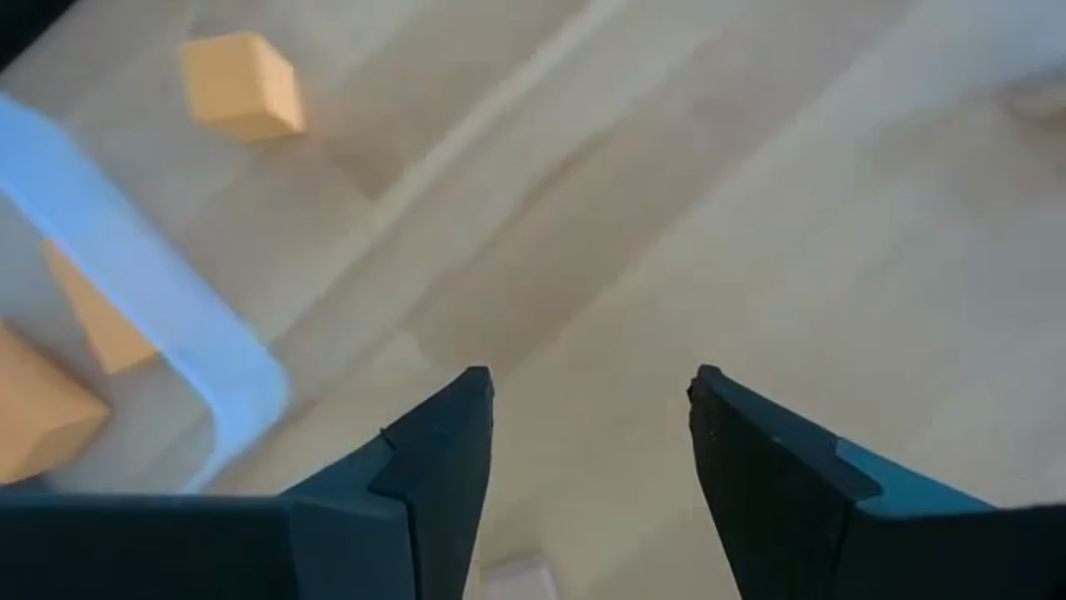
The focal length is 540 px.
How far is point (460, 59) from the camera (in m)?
0.23
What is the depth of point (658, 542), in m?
0.23
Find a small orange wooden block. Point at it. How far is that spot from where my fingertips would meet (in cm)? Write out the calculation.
Where the fingertips would meet: at (587, 400), depth: about 11.0 cm
Small orange wooden block: at (242, 92), depth: about 20.0 cm
Ahead = object depth - fingertip depth = 20.0 - 11.0 = 9.0 cm
Right of the fingertips: about -12.1 cm
Down from the fingertips: about -9.9 cm
Distance = sqrt(ahead^2 + right^2 + down^2) = sqrt(9.0^2 + (-12.1)^2 + (-9.9)^2) = 18.0 cm
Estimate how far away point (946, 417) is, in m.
0.23
